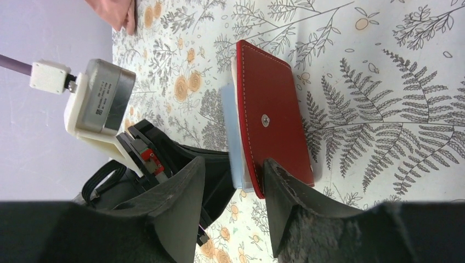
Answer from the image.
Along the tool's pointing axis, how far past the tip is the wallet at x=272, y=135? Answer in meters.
0.023 m.
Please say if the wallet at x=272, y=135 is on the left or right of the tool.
Right.
